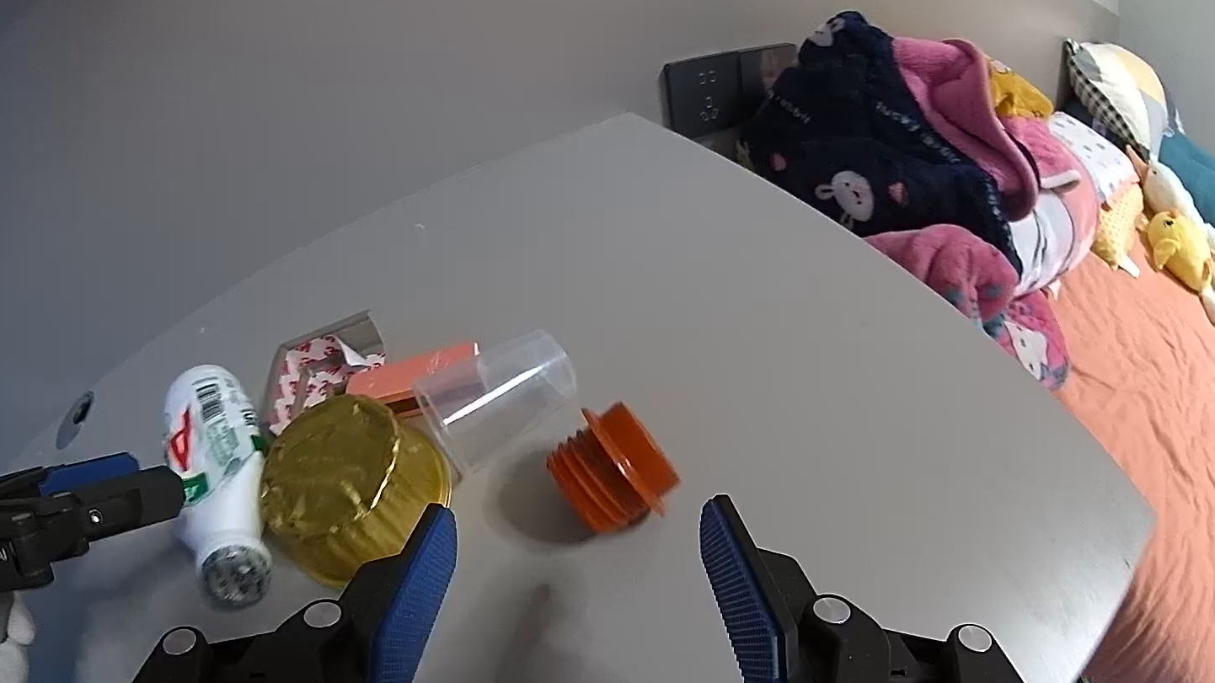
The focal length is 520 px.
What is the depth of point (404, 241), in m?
0.342
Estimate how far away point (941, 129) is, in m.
0.308
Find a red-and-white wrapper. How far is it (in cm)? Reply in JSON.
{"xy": [318, 364], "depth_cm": 23.1}
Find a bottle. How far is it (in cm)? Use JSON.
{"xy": [212, 465], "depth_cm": 19.4}
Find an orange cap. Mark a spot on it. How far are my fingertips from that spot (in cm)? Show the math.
Where the fingertips would meet: pixel (583, 525), depth ≈ 12.9 cm
Orange cap: pixel (612, 465), depth ≈ 16.0 cm
Ahead = object depth - fingertip depth = 16.0 - 12.9 = 3.1 cm
Right of the fingertips ≈ 0.9 cm
Down from the fingertips ≈ -1.1 cm
Straight-line distance = √(ahead² + right² + down²) = √(3.1² + 0.9² + (-1.1)²) = 3.4 cm
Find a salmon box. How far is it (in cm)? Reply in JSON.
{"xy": [419, 372], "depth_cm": 22.4}
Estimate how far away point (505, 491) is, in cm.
20.2
